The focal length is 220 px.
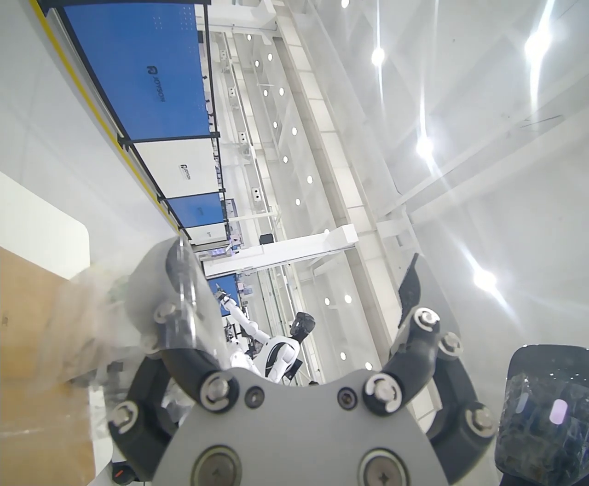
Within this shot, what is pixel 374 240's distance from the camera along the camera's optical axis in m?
6.08

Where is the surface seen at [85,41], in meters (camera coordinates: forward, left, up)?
(1.518, 1.712, 1.600)

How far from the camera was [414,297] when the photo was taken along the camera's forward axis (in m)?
0.10

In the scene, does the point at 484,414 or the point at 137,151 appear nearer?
the point at 484,414

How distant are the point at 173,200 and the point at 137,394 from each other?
435.2 cm

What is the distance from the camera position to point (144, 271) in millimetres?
84

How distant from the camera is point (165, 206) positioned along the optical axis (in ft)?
12.81

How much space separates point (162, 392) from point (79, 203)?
230.0cm

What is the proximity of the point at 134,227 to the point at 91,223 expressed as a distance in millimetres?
918

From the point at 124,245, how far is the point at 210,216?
243.8 centimetres

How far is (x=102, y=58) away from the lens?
5.479ft

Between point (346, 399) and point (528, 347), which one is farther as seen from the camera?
point (528, 347)

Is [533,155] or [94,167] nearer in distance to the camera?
[94,167]

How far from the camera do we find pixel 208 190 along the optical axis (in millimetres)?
3821

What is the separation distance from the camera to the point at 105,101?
201.5cm

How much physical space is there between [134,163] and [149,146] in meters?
0.40

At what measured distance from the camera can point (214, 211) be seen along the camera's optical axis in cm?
445.2

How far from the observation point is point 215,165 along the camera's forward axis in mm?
3309

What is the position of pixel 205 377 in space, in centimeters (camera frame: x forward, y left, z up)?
(6.8, 3.0, -4.3)

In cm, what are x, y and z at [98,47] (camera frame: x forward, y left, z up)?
(159.0, 164.9, 159.4)

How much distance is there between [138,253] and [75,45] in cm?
200.6

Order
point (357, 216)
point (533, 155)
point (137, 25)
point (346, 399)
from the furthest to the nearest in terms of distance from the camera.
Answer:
point (357, 216) → point (533, 155) → point (137, 25) → point (346, 399)

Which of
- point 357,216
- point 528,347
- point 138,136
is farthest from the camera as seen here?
point 357,216
